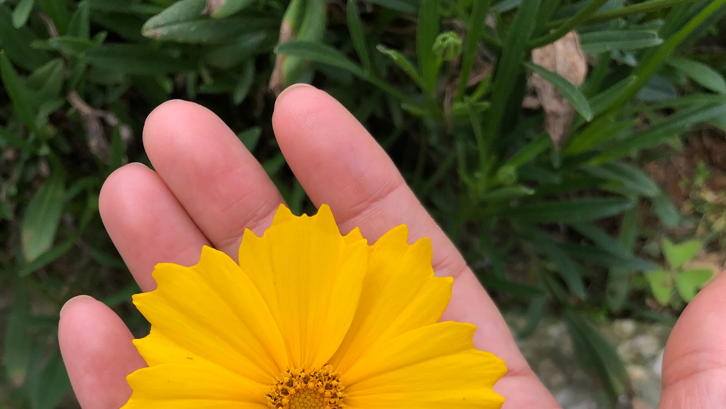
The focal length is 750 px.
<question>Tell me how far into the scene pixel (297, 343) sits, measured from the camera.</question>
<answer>12.4 centimeters</answer>
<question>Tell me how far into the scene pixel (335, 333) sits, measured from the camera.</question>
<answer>12.0 centimeters</answer>
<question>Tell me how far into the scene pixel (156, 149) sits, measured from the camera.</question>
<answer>13.8 centimeters</answer>
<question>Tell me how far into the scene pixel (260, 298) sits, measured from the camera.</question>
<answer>11.8 centimeters</answer>
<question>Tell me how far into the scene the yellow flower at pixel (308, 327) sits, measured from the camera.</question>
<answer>12.3 centimeters</answer>
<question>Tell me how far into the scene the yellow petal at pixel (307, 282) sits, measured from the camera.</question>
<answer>12.1 centimeters</answer>
